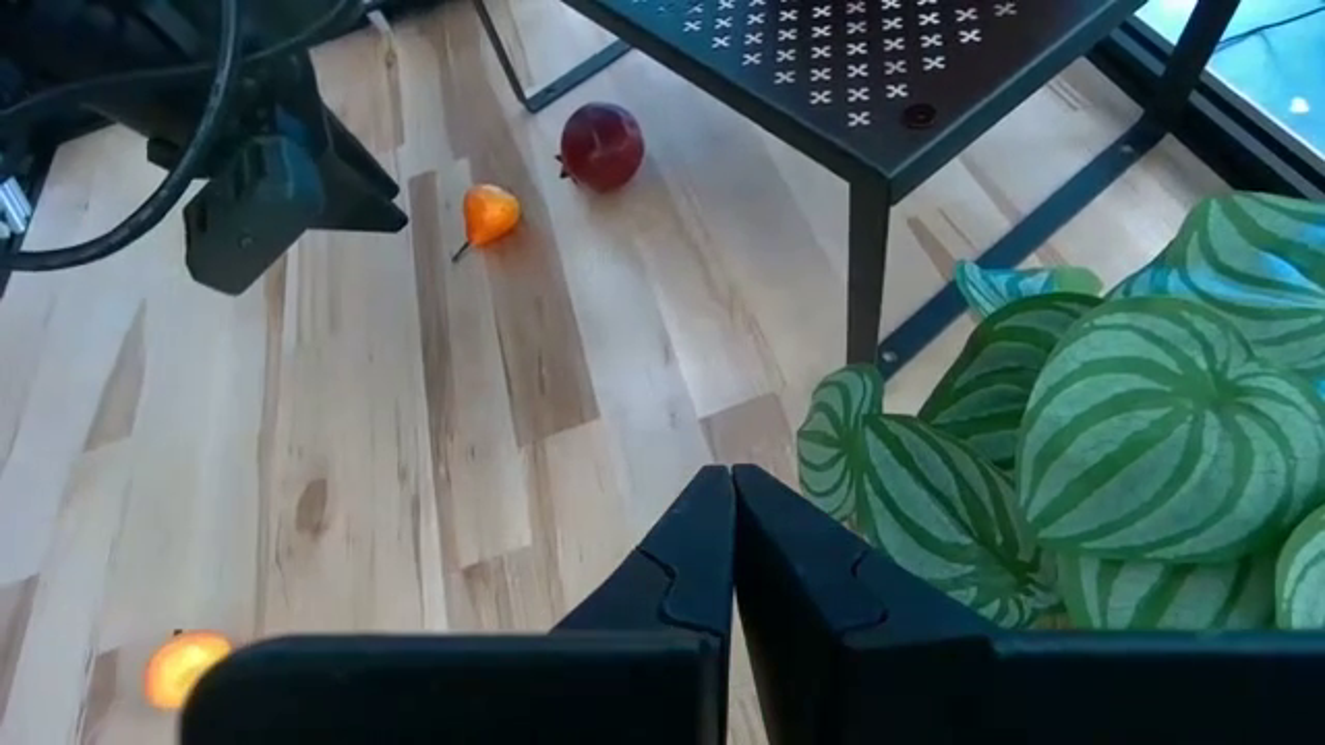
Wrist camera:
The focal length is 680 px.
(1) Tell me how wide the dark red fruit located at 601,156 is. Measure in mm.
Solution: Best guess: 46 mm.
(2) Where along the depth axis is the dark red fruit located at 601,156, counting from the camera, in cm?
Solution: Around 38.0 cm.
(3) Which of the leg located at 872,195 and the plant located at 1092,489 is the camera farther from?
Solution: The leg is the more distant one.
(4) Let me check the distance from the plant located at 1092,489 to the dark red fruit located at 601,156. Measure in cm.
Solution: roughly 30.6 cm
